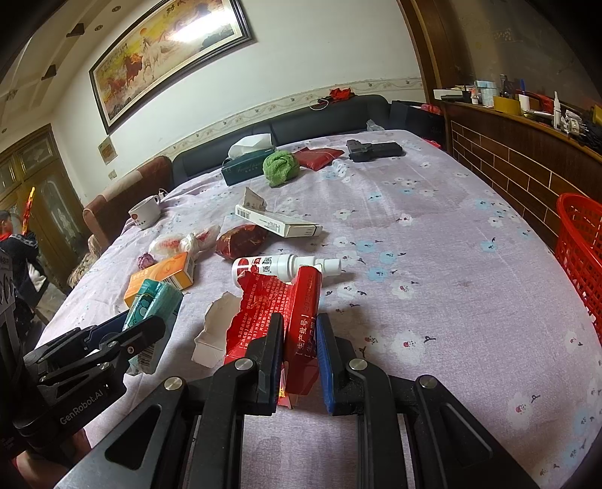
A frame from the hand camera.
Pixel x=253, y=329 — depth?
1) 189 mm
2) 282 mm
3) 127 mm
3
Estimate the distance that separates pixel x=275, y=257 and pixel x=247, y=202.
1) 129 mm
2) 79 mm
1
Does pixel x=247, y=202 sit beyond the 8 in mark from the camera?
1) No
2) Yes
2
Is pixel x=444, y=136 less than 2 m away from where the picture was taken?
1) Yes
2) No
1
